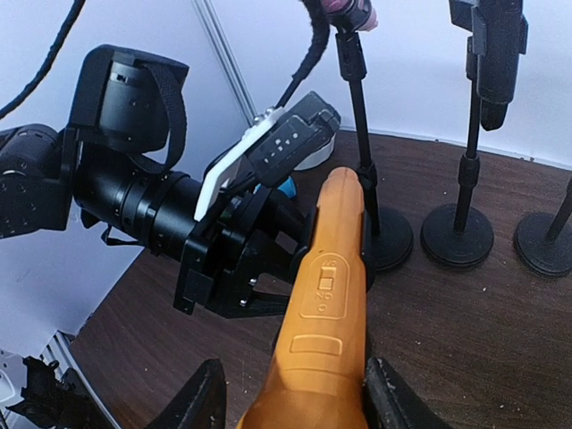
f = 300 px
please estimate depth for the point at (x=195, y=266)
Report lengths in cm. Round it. 16
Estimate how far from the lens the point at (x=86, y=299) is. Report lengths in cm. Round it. 53
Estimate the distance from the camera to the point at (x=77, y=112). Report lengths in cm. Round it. 14
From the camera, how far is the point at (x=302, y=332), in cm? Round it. 10
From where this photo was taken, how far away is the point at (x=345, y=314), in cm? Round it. 10
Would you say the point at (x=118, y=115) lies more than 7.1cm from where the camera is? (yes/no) Yes.
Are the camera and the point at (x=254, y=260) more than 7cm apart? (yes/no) Yes.
